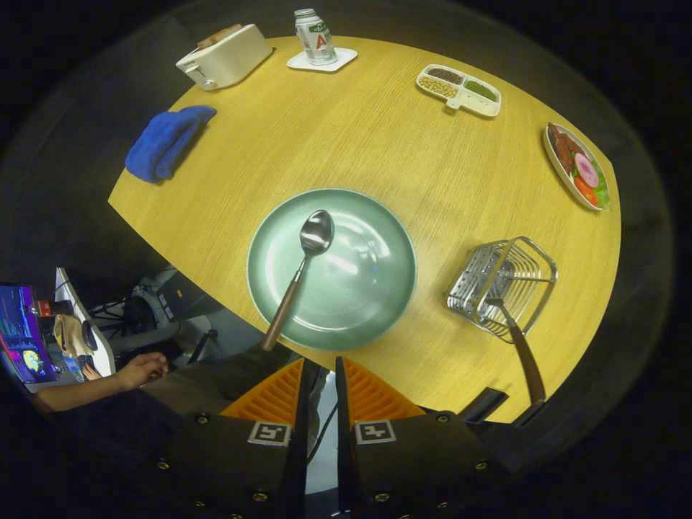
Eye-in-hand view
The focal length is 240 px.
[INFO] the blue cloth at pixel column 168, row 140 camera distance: 10.7 in
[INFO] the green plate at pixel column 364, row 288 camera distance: 11.5 in
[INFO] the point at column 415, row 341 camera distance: 11.3 in
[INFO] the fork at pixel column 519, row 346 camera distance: 6.4 in
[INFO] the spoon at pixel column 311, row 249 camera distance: 11.5 in
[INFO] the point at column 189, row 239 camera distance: 12.9 in
